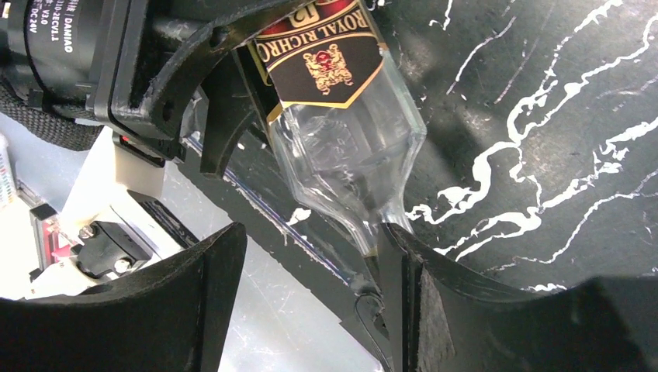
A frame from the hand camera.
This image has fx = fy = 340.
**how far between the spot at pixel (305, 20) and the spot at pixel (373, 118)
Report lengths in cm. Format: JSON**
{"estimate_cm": 4.9}

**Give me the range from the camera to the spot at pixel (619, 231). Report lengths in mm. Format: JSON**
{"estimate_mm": 210}

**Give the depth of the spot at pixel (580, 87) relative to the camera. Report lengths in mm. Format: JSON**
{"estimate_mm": 185}

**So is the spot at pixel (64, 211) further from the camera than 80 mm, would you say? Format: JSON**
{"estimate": true}

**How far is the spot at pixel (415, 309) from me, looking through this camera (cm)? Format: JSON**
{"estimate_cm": 9.5}

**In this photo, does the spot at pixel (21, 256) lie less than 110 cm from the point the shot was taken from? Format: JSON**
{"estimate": true}

